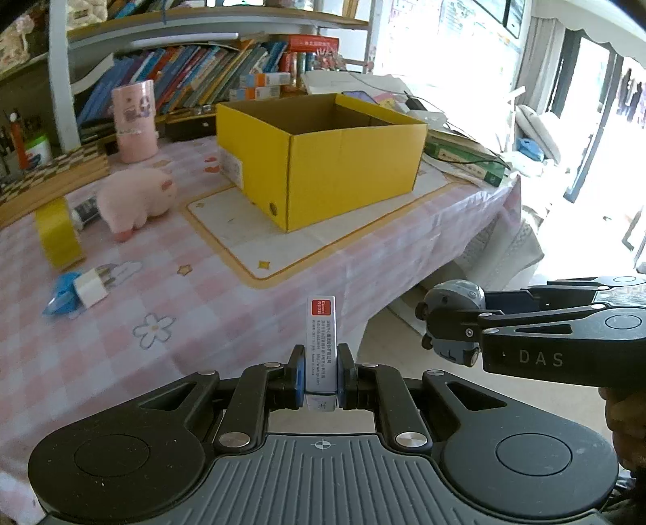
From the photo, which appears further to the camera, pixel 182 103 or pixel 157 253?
pixel 182 103

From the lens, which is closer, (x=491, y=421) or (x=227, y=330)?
(x=491, y=421)

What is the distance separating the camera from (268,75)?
723 millimetres

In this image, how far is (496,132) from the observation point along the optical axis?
77.10 inches

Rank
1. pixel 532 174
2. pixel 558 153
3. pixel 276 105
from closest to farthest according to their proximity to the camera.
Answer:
pixel 276 105 → pixel 532 174 → pixel 558 153

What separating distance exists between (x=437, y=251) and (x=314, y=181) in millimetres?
308

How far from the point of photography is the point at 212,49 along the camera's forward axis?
23.61 inches

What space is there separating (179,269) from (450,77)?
220.8cm

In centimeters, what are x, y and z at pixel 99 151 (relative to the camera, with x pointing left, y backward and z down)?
(43.9, -42.9, -24.7)

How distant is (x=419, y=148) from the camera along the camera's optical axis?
1.332ft

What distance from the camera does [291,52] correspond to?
2.503 ft

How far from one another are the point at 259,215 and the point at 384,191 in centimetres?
17.9

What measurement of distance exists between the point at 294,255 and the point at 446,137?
50.1 cm

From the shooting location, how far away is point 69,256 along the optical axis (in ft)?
0.819

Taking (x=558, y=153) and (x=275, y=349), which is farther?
(x=558, y=153)

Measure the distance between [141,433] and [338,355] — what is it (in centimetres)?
9.1

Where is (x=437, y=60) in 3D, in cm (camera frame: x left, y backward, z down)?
(-71.9, -146.8, -139.5)

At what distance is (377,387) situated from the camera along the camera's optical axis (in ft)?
0.293

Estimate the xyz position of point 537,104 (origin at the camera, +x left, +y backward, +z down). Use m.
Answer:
(-2.594, -2.546, -2.121)

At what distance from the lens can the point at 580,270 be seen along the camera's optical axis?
5.701ft

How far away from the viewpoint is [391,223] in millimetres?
390

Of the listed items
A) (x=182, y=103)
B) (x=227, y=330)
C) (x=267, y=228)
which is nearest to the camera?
(x=227, y=330)

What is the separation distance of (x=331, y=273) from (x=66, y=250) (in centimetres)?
30.4
